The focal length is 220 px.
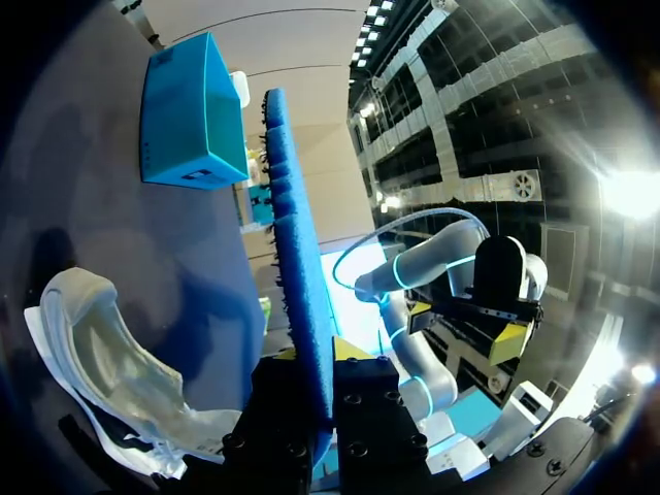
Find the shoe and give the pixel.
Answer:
(107,361)

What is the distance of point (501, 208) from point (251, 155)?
4.48m

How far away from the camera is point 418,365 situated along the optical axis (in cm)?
47.5

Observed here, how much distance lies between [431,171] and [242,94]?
4576mm

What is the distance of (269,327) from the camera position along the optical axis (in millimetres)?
2187

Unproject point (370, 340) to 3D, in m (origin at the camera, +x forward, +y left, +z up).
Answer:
(1.833, -0.386, -0.795)

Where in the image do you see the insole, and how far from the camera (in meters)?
(297, 267), 0.046 meters

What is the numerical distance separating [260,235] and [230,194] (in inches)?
59.58

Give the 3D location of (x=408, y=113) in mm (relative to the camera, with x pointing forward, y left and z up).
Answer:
(4501, -2076, 3559)

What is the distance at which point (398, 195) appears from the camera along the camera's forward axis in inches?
242.18

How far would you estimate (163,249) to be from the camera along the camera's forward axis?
0.32 metres

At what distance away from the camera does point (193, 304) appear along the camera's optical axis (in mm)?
397

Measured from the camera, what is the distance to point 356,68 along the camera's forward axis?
4.57 meters

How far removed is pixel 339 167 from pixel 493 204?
3428 mm

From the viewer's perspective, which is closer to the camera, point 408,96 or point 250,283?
point 250,283

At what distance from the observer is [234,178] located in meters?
0.55

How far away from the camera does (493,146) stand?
9.640 ft

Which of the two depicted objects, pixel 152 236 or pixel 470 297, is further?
pixel 152 236
